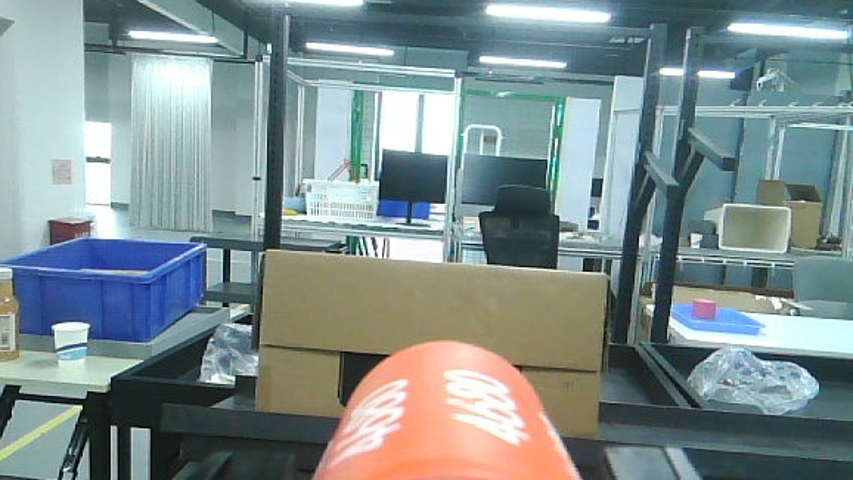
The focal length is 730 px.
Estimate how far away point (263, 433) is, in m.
0.956
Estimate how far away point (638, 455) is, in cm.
10.4
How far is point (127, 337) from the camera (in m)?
1.499
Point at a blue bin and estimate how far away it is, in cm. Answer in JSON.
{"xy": [106, 285], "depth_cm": 148.3}
